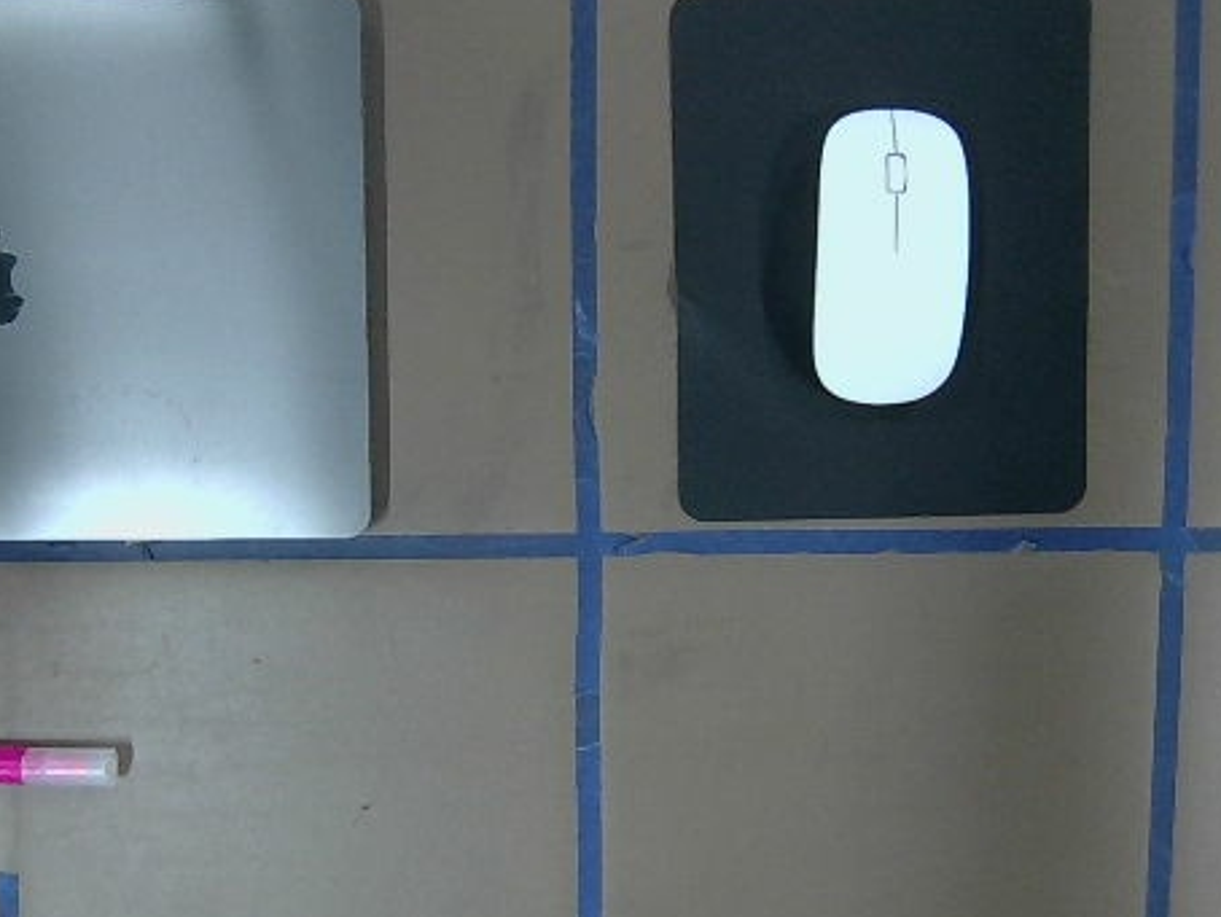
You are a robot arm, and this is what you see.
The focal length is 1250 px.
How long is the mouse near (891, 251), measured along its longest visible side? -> Around 11.3 cm
